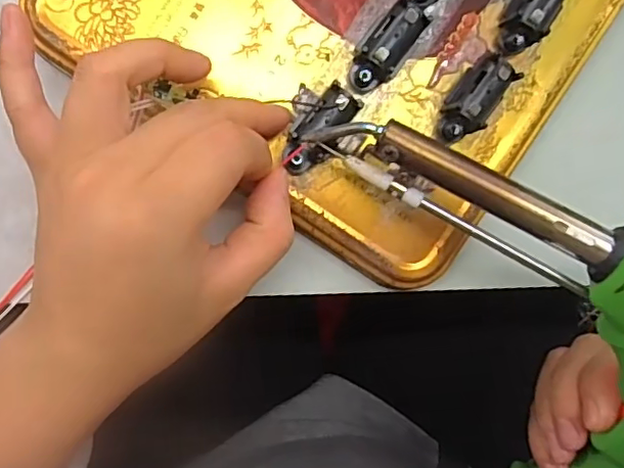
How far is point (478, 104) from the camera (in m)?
0.214
